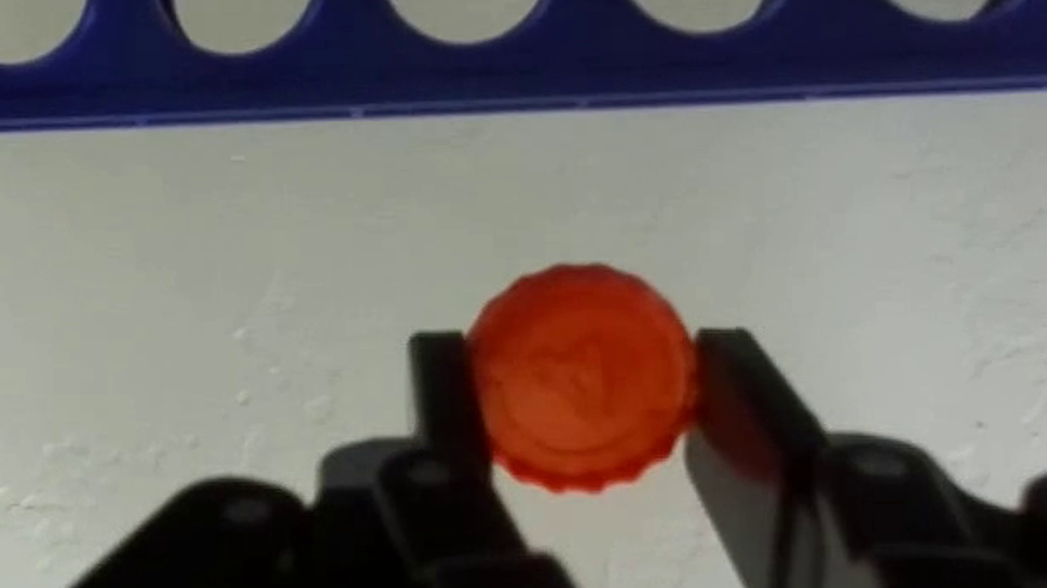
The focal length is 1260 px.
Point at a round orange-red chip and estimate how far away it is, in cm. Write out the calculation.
Pixel: (579, 341)
Opposite edges: (563, 265), (607, 485)
Size in the image = √((607 − 563)² + (485 − 265)²) = 224 px
Physical size ≈ 2.8 cm
Distance = focal length × physical size / size in the image = 1260 × 2.8 / 224 = 15.8 cm
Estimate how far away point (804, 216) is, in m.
0.348
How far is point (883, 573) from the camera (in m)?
0.102
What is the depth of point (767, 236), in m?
0.347
